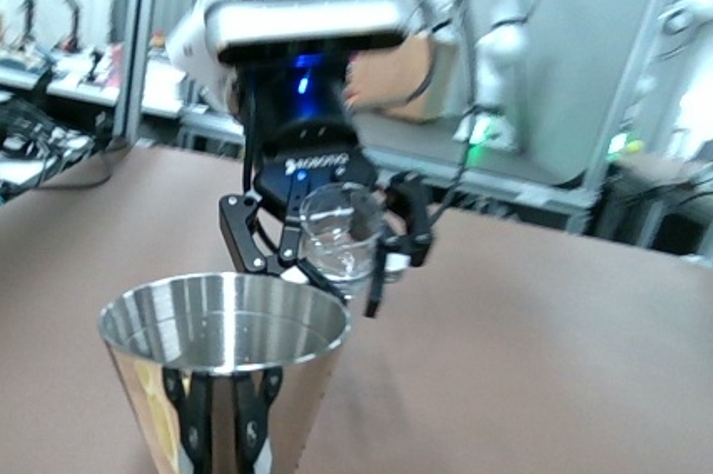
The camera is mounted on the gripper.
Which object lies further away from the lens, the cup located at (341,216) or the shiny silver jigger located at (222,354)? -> The cup, it's more distant.
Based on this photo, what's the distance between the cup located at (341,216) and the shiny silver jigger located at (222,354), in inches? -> That's roughly 9.4 inches.
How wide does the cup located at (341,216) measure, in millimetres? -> 44 millimetres, roughly.
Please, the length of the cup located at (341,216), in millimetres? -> I'd put the cup located at (341,216) at 64 millimetres.
